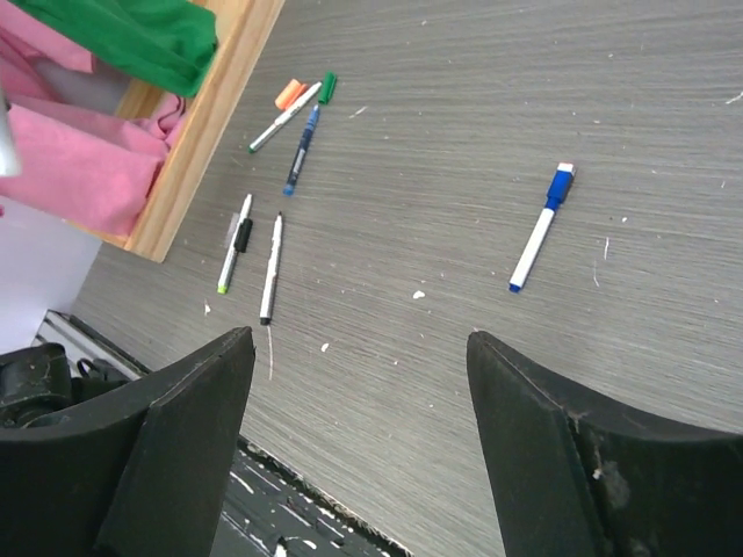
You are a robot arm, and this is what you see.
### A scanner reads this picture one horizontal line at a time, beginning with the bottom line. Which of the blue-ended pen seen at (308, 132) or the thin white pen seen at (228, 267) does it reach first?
the thin white pen

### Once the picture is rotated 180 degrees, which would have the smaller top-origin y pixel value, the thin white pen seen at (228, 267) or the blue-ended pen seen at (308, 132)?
the thin white pen

